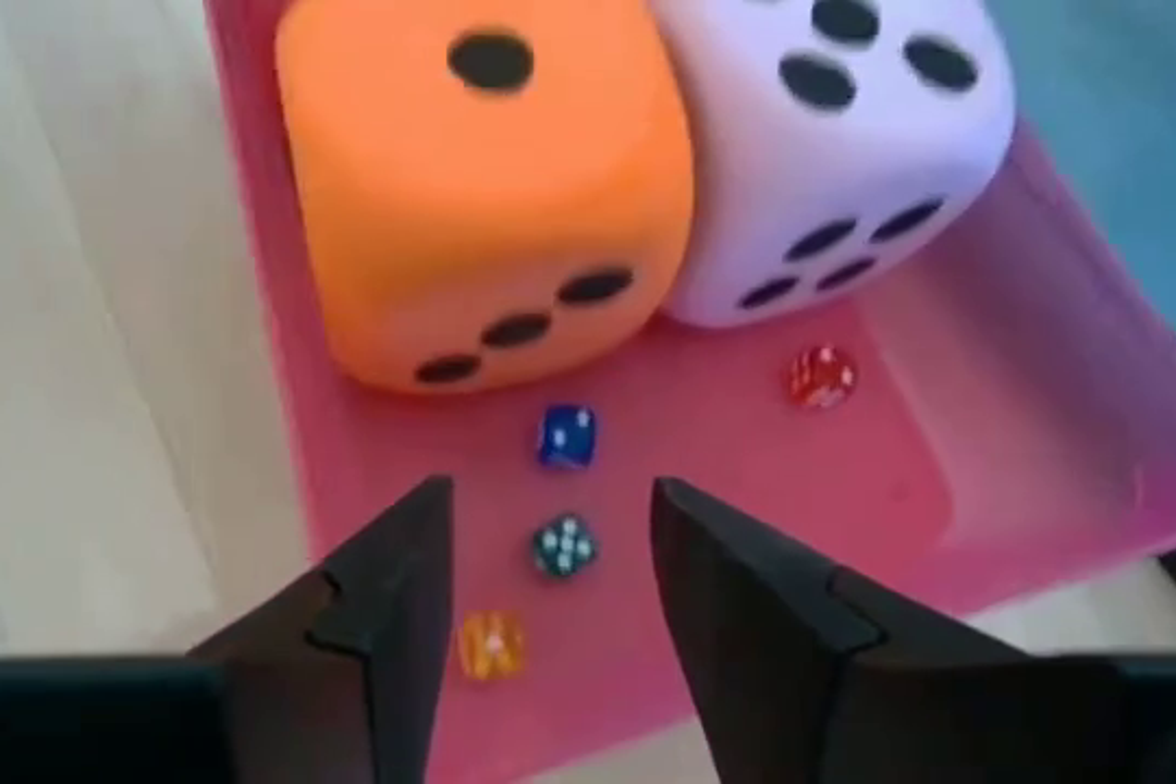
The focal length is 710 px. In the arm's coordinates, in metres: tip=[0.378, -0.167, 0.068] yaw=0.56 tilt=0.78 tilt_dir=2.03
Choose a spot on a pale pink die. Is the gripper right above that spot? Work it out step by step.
Pale pink die: pixel (837, 109)
Spot straight below the gripper: (502, 586)
Gap right in the picture ≈ 0.060 m
Gap up in the picture ≈ 0.085 m
Picture right, in the arm's axes = (cos(yaw), sin(yaw)) = (cos(0.56), sin(0.56)) = (0.847, 0.531)
Picture up, in the arm's axes = (-sin(yaw), cos(yaw)) = (-0.531, 0.847)
Move = gap right · picture right + gap up · picture up = 0.060 · (0.847, 0.531) + 0.085 · (-0.531, 0.847) = (0.006, 0.104) m
Goal = tip + move = (0.378, -0.167) + (0.006, 0.104) = (0.384, -0.063) m
Length of the move = √(0.006² + 0.104²) = 0.104 m
Lined up (within 0.02 m)? 0.104 ≥ 0.02, so no
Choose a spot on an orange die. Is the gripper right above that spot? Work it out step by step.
Orange die: pixel (482, 179)
Spot straight below the gripper: (502, 586)
Gap right in the picture ≈ -0.013 m
Gap up in the picture ≈ 0.058 m
Picture right, in the arm's axes = (cos(yaw), sin(yaw)) = (cos(0.56), sin(0.56)) = (0.847, 0.531)
Picture up, in the arm's axes = (-sin(yaw), cos(yaw)) = (-0.531, 0.847)
Move = gap right · picture right + gap up · picture up = -0.013 · (0.847, 0.531) + 0.058 · (-0.531, 0.847) = (-0.042, 0.042) m
Goal = tip + move = (0.378, -0.167) + (-0.042, 0.042) = (0.336, -0.125) m
Length of the move = √((-0.042)² + 0.042²) = 0.059 m
Lined up (within 0.02 m)? 0.059 ≥ 0.02, so no
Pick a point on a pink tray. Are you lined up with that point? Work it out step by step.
Pink tray: pixel (1022, 414)
Spot straight below the gripper: (502, 586)
Gap right in the picture ≈ 0.160 m
Gap up in the picture ≈ 0.053 m
Picture right, in the arm's axes = (cos(yaw), sin(yaw)) = (cos(0.56), sin(0.56)) = (0.847, 0.531)
Picture up, in the arm's axes = (-sin(yaw), cos(yaw)) = (-0.531, 0.847)
Move = gap right · picture right + gap up · picture up = 0.160 · (0.847, 0.531) + 0.053 · (-0.531, 0.847) = (0.107, 0.130) m
Goal = tip + move = (0.378, -0.167) + (0.107, 0.130) = (0.485, -0.037) m
Length of the move = √(0.107² + 0.130²) = 0.168 m
Lined up (within 0.02 m)? 0.168 ≥ 0.02, so no
